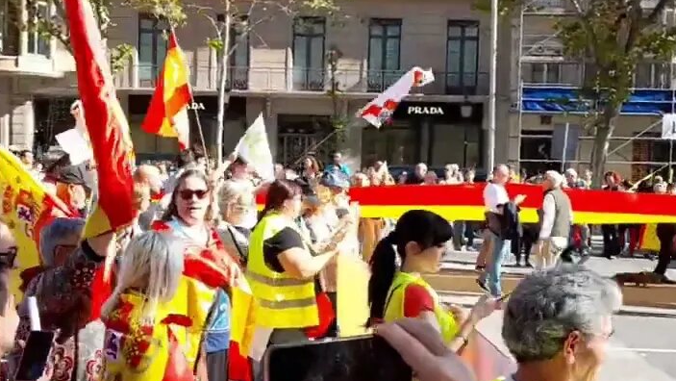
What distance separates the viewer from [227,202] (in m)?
7.27

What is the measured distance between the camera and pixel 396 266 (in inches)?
189

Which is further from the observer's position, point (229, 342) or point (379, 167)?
point (379, 167)

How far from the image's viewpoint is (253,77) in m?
31.9

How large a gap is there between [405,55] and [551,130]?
4552 mm

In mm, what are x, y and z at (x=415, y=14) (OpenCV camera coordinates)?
(2179, -4914, 32784)

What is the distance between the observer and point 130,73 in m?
28.9

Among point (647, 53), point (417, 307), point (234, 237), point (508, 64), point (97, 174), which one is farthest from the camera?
point (508, 64)

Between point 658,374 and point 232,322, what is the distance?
485cm

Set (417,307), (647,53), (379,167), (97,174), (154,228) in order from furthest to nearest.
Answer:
(647,53)
(379,167)
(154,228)
(417,307)
(97,174)

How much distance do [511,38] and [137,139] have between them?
1093 centimetres

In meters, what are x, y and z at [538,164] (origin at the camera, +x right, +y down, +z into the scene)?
(5.44, -0.72, 31.90)

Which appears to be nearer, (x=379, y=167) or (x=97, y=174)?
(x=97, y=174)

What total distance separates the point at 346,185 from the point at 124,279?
640 cm

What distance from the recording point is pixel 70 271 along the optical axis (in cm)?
424

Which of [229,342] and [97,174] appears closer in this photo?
[97,174]

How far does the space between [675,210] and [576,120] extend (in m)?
18.8

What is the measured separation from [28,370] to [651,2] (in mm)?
32061

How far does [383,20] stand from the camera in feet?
107

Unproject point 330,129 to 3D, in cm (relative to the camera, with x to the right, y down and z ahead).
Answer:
(-21, -168, 3205)

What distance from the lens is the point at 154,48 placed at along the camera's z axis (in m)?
28.6

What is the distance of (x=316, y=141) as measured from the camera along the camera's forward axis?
3226 cm

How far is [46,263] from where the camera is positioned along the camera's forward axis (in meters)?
4.85
